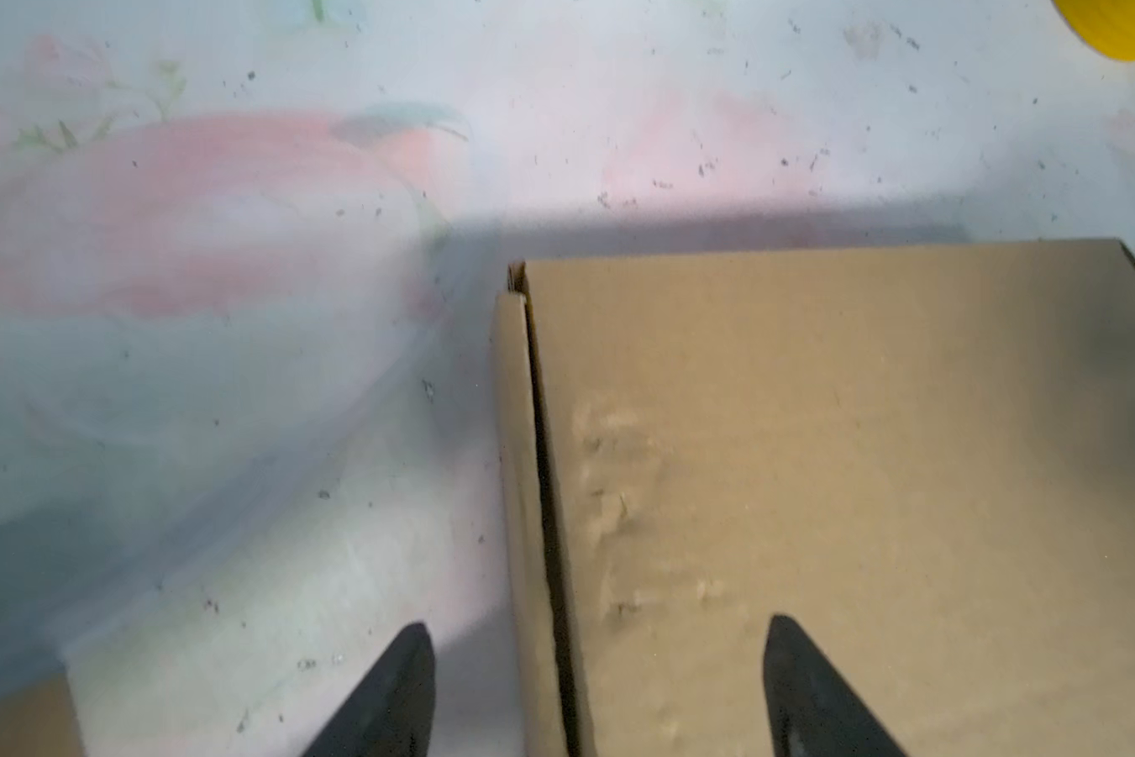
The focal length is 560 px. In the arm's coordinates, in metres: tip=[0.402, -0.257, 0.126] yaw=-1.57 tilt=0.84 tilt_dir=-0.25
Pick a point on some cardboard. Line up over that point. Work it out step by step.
Cardboard: at (927, 449)
Spot straight below the gripper: (529, 602)
Gap right in the image ≈ 0.128 m
Gap up in the image ≈ 0.038 m
Image right, in the arm's axes = (cos(yaw), sin(yaw)) = (cos(-1.57), sin(-1.57)) = (0.001, -1.000)
Image up, in the arm's axes = (-sin(yaw), cos(yaw)) = (1.000, 0.001)
Move = gap right × image right + gap up × image up = 0.128 × (0.001, -1.000) + 0.038 × (1.000, 0.001) = (0.038, -0.128) m
New position = tip + move = (0.402, -0.257) + (0.038, -0.128) = (0.440, -0.385) m
Distance to move = √(0.038² + (-0.128)²) = 0.134 m
Lined up before moving (within 0.02 m)? 0.134 ≥ 0.02, so no
